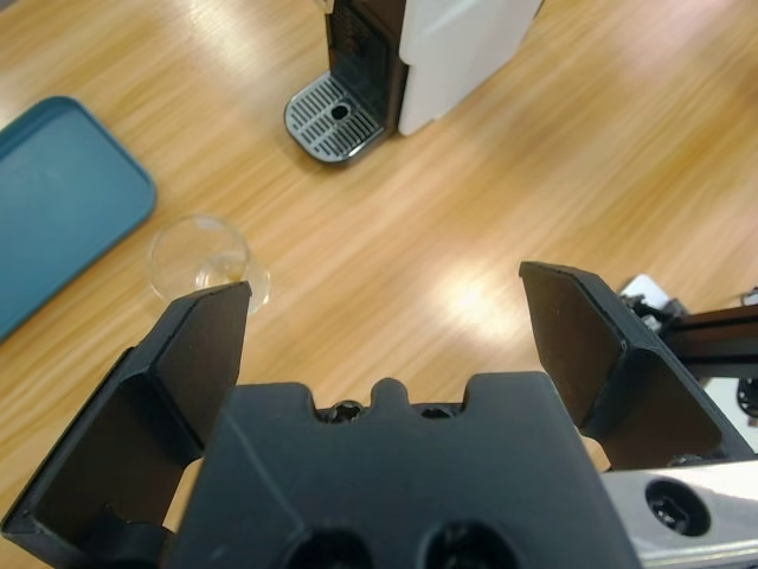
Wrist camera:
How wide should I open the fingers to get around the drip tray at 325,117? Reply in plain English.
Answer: The breadth of the drip tray at 325,117 is about 0.081 meters.
